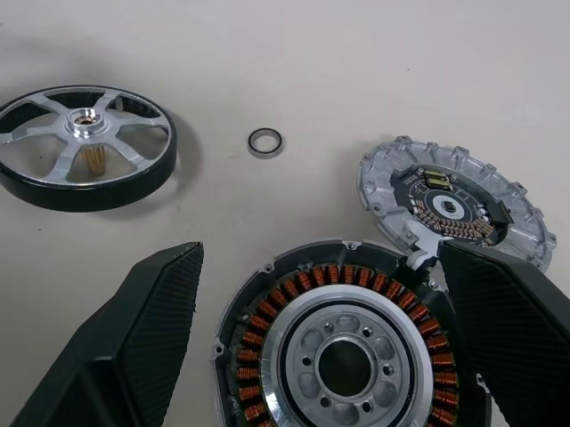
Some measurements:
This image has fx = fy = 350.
Which object lies further away from the lens, point <314, 303> or point <476, 199>?
=> point <476, 199>
Which object lies further away from the lens, the copper-wound dark round motor housing near <343, 342> or point <181, 254>?
=> the copper-wound dark round motor housing near <343, 342>
Which object lies further away from the lens, point <107, 82> or point <386, 405>?
=> point <107, 82>
Which object lies further away from the lens, point <442, 379> or point <76, 126>?
=> point <76, 126>
